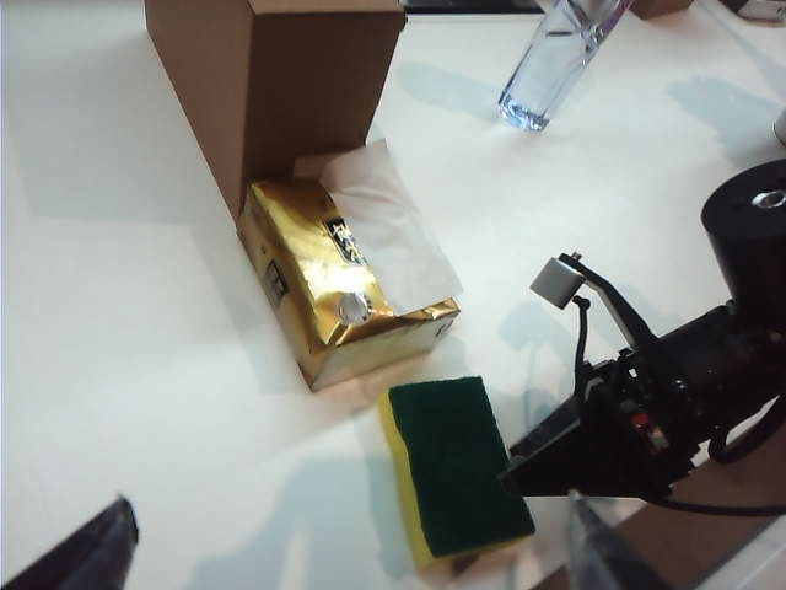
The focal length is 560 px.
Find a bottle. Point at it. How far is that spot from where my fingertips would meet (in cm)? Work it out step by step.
Where the fingertips would meet: pixel (349, 520), depth ≈ 9.5 cm
Bottle: pixel (569, 37), depth ≈ 52.2 cm
Ahead = object depth − fingertip depth = 52.2 − 9.5 = 42.7 cm
Right of the fingertips ≈ 16.4 cm
Down from the fingertips ≈ -27.9 cm
Straight-line distance = √(ahead² + right² + down²) = √(42.7² + 16.4² + (-27.9)²) = 53.6 cm
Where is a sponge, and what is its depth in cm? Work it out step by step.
Position in the image: (437, 423)
Opposite edges: (428, 382), (476, 553)
Span in the image = √((476 − 428)² + (553 − 382)²) = 178 px
Physical span ≈ 10.3 cm
Distance from the camera = focal length × physical span ÷ span in the image = 560 × 10.3 ÷ 178 = 32.4 cm
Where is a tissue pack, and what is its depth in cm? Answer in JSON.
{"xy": [342, 331], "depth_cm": 32.8}
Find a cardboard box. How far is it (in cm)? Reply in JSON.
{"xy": [276, 79], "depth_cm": 31.5}
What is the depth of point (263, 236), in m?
0.362
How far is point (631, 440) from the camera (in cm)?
27.9
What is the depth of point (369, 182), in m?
0.393
